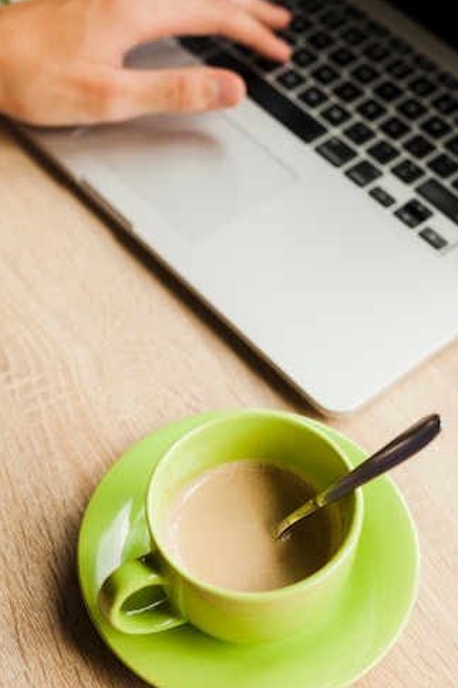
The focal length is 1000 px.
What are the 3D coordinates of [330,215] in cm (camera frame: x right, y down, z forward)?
(8, -11, 82)

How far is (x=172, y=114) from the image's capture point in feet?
2.94

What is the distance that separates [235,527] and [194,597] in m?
0.06

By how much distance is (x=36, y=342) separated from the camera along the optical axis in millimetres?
768

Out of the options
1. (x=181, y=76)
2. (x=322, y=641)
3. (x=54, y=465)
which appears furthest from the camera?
(x=181, y=76)

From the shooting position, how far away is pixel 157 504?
566 millimetres

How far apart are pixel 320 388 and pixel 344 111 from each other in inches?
12.0

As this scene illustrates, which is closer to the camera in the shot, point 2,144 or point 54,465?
point 54,465

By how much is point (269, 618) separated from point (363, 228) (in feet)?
1.22

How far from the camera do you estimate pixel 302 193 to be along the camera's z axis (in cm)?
84

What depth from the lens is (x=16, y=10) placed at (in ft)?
2.93

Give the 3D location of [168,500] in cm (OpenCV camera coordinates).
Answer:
(-4, 9, 59)

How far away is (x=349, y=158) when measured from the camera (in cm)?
86

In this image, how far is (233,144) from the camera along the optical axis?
0.88 metres

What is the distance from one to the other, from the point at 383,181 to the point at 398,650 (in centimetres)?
39

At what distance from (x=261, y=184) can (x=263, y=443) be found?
305mm

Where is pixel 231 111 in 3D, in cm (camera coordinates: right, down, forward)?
(0, -21, 90)

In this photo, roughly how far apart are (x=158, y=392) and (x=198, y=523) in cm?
17

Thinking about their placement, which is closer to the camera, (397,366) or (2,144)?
(397,366)

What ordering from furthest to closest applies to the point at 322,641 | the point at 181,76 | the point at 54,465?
1. the point at 181,76
2. the point at 54,465
3. the point at 322,641

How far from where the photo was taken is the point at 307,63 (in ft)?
3.09

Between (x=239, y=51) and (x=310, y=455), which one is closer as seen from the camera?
(x=310, y=455)

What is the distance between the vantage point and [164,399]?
0.74m
